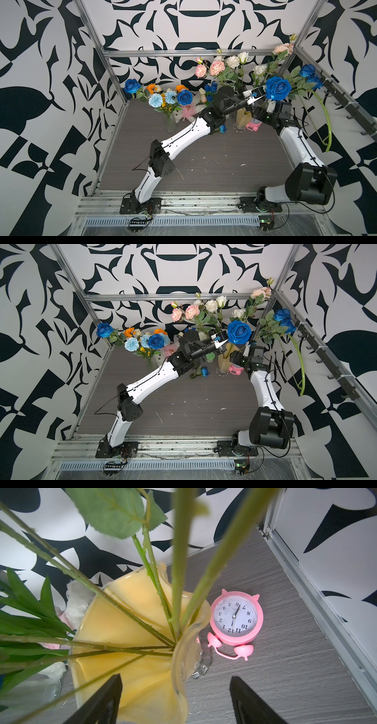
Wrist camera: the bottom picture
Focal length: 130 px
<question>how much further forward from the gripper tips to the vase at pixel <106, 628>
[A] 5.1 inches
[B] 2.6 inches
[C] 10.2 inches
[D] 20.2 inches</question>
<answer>B</answer>
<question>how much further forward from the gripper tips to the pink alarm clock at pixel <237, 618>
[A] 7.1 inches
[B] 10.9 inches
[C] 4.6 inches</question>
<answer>A</answer>
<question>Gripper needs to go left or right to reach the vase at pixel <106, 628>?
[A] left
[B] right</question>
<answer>A</answer>
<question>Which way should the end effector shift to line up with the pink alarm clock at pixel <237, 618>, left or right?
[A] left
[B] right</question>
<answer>B</answer>
